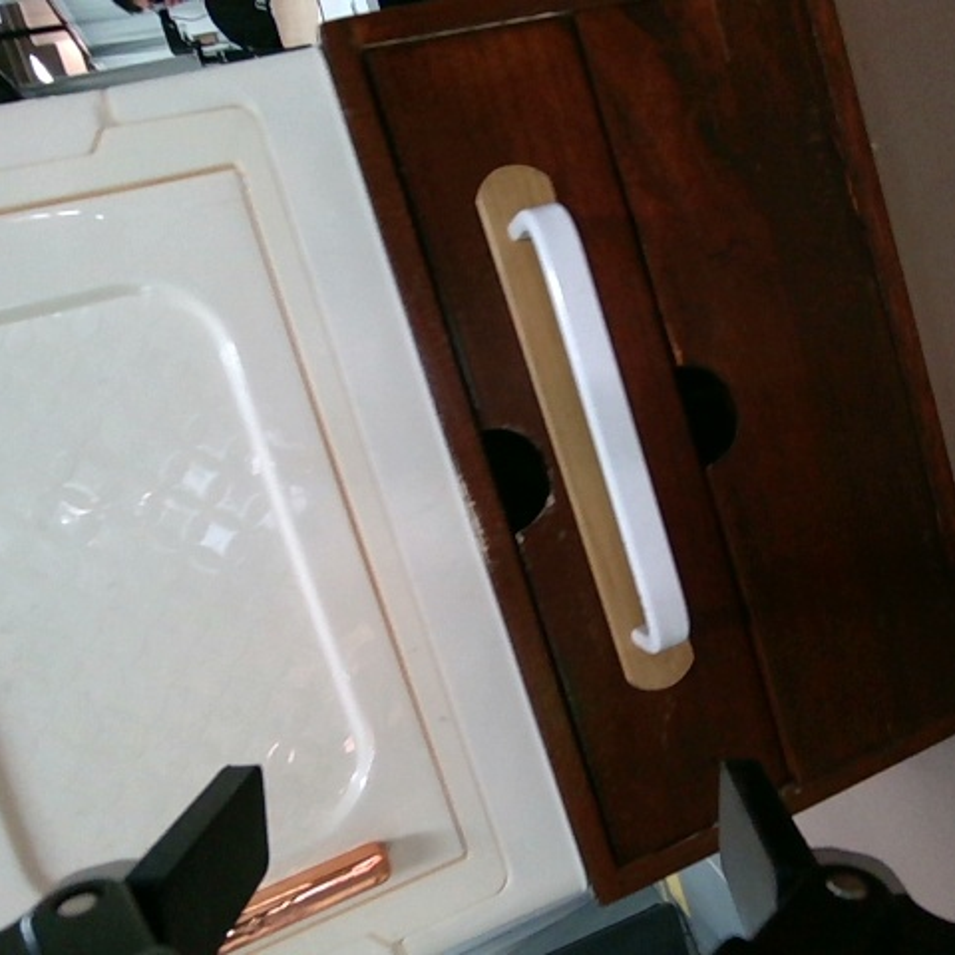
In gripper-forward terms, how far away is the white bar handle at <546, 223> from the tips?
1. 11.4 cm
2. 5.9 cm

1

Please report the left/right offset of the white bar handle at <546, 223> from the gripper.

Right 1.3 cm.

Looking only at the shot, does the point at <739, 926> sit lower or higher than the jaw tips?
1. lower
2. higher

1

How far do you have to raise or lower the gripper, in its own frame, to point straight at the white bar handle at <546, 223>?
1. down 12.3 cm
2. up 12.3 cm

2

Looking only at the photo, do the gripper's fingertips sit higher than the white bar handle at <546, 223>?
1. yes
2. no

2

